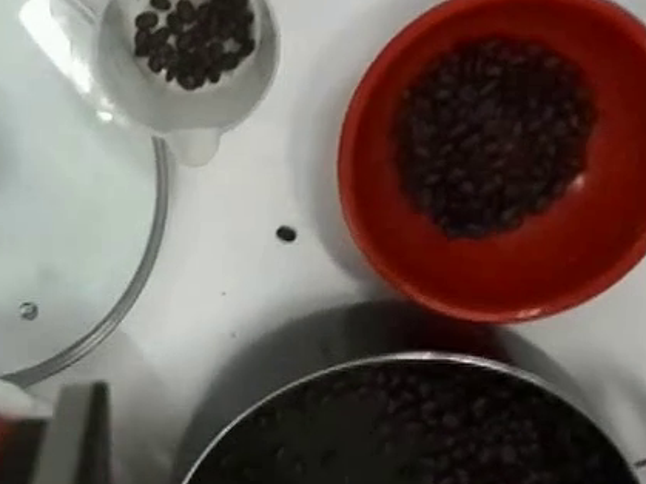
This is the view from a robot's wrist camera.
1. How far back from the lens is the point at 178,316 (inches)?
About 24.7 in
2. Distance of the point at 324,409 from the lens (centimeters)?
About 65.4 cm
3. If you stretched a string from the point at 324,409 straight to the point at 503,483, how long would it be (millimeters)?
About 114 mm
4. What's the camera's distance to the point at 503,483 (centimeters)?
About 66.8 cm
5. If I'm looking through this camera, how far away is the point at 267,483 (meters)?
About 0.665 m
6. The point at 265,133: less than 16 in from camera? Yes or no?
No
